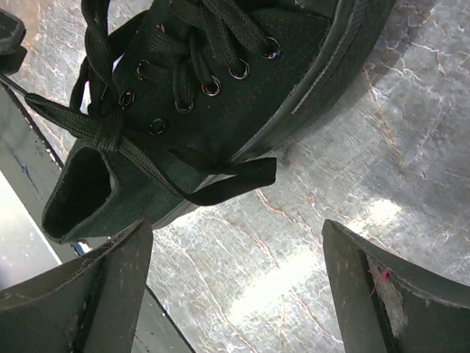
Which way the shoe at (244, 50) moves to reach the small knot, left or right in the image: left.
Along the image's vertical axis, the shoe is displaced from the small knot in this direction: up.
